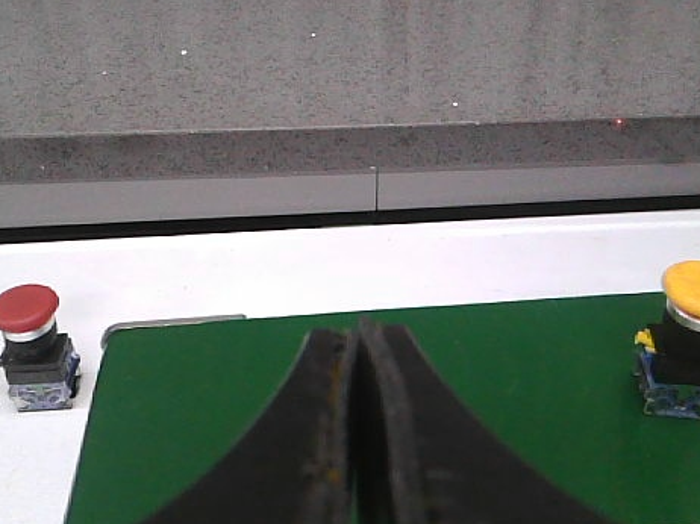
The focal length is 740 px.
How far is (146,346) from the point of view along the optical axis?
0.415 meters

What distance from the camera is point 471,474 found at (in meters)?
0.077

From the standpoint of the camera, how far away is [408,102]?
0.595 m

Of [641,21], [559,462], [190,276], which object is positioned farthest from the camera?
[641,21]

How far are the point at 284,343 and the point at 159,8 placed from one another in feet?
1.624

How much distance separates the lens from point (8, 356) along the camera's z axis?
44.7 centimetres

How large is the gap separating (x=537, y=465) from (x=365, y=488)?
268 millimetres

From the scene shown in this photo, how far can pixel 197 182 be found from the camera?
58.8cm

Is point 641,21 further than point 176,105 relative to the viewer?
Yes

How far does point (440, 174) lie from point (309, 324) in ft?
0.750

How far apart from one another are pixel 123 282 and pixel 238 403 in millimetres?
220

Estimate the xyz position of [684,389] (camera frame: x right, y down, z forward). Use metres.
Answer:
(0.163, 0.062, 0.371)

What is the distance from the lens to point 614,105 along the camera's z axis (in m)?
0.591

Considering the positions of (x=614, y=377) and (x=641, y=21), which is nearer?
(x=614, y=377)

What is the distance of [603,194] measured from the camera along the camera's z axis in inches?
24.97

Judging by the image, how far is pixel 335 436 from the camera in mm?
85

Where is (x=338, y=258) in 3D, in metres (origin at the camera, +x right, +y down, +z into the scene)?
(-0.009, -0.003, 0.589)

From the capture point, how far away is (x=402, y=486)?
0.076m

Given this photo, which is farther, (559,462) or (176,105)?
(176,105)

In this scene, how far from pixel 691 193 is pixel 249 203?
14.92 inches

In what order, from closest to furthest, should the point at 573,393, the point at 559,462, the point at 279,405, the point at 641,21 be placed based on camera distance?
1. the point at 279,405
2. the point at 559,462
3. the point at 573,393
4. the point at 641,21

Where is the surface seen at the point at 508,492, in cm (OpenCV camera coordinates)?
(1.5, 2.2, 7.3)

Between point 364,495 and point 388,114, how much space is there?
1.614 ft
